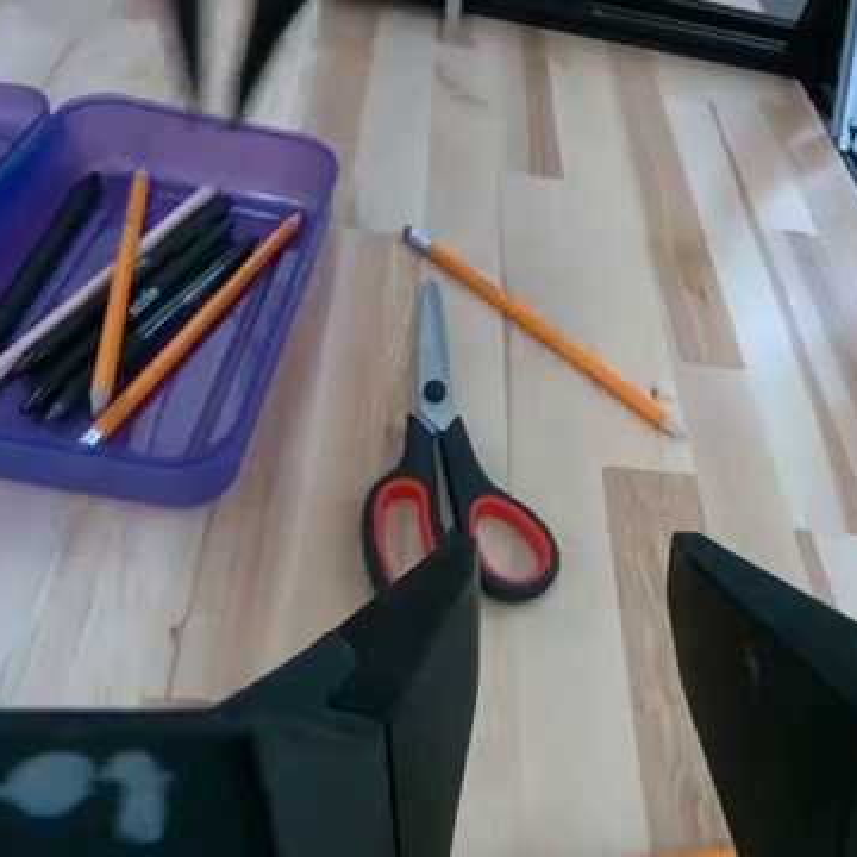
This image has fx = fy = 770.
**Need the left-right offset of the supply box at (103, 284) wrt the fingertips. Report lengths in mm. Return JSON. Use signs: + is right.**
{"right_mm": -197}

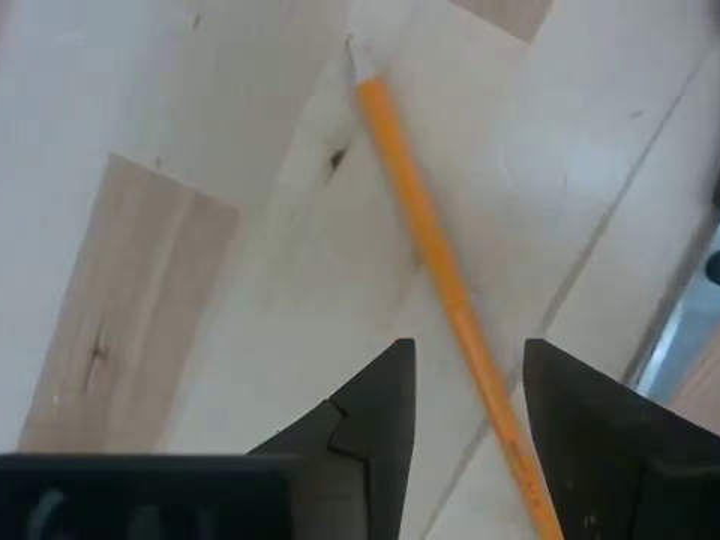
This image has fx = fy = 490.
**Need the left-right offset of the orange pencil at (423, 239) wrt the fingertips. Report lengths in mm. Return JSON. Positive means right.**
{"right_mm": -11}

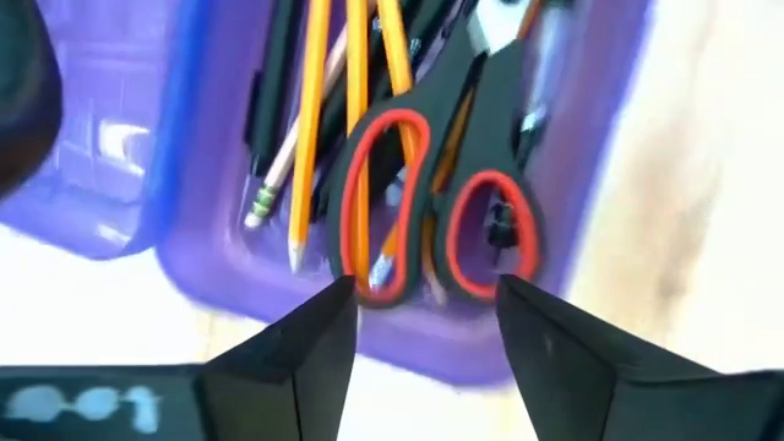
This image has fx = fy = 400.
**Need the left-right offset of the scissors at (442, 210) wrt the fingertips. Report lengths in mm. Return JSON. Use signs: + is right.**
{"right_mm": 5}

